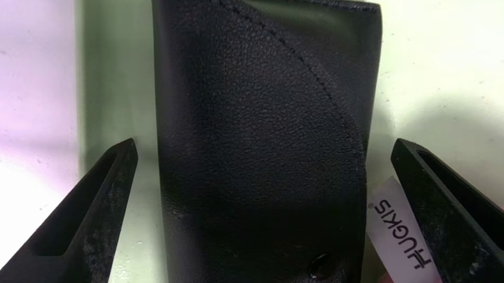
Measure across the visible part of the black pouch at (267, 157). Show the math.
Real size: about 6.2 cm
Edge pixels: (159, 157), (365, 157)
Size in pixels = 365 - 159 = 206 px
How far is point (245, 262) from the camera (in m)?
0.108
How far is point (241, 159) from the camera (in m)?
0.096
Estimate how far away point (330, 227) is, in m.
0.107
